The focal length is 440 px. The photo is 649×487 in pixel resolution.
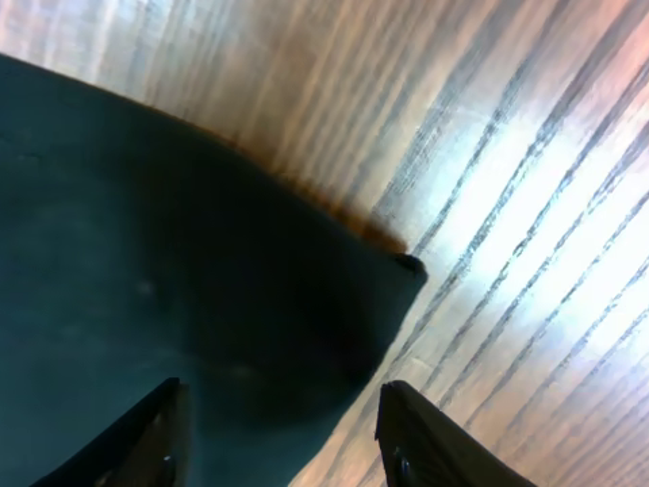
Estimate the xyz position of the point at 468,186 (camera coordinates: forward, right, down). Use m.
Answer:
(0.100, 0.031, -0.013)

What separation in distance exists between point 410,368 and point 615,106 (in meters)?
0.076

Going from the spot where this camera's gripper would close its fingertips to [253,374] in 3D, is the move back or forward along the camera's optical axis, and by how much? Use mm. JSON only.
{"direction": "forward", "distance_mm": 21}

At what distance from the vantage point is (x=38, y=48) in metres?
0.081

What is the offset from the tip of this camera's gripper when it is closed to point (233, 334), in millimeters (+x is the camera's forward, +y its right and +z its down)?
(16, -14, -11)

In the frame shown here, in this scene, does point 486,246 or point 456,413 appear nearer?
point 486,246

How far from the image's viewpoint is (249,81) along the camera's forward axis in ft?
0.285

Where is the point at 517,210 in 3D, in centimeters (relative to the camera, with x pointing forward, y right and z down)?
(10.3, 4.3, -0.8)

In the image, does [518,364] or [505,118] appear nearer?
[505,118]

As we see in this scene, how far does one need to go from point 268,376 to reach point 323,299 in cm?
2.8

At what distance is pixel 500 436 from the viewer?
134 mm

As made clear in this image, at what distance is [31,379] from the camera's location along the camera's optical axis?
0.371ft

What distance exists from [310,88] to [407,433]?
0.220 feet

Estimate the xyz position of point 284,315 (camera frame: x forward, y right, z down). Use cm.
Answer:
(10.9, -1.0, 1.8)

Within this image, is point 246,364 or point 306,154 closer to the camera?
point 306,154

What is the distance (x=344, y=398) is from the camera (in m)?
0.122

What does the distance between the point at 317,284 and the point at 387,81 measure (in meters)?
0.048

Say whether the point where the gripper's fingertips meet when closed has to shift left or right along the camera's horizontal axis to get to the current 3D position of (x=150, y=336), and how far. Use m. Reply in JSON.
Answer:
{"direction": "left", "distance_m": 0.036}

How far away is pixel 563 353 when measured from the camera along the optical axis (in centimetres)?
12.2

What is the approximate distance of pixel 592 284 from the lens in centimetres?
11.3

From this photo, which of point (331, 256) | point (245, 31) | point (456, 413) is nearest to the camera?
point (245, 31)

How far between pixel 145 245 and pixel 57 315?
0.032 m

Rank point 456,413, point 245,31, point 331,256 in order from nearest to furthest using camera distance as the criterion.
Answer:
1. point 245,31
2. point 331,256
3. point 456,413

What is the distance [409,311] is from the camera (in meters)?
0.113

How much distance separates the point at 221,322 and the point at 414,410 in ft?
0.173

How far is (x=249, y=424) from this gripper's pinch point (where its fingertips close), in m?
0.035

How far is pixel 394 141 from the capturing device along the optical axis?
0.094 metres
